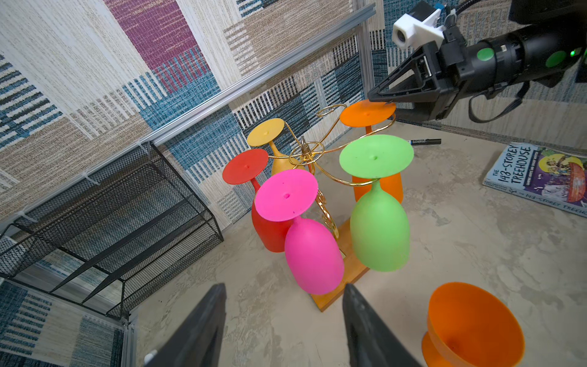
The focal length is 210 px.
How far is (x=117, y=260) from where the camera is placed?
61.3 centimetres

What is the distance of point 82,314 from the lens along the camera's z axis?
581 mm

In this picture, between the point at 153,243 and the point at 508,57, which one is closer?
the point at 508,57

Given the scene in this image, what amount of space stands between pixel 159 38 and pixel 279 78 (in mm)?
347

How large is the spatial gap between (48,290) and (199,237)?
37.4 centimetres

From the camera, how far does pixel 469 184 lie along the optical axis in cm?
52.7

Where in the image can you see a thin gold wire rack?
[305, 148]

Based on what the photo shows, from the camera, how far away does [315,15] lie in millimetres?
669

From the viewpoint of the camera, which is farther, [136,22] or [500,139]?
[500,139]

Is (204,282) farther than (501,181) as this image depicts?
Yes

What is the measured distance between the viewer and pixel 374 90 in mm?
291

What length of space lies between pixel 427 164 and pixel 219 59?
2.201 ft

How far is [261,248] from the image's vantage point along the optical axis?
24.93 inches

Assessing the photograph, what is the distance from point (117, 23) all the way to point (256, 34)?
32.9 cm

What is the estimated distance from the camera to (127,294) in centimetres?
63.3

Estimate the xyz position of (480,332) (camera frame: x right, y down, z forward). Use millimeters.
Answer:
(262, 191, 271)

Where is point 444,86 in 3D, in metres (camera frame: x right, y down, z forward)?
(0.193, -0.102, 0.244)

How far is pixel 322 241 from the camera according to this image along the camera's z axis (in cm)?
27.6
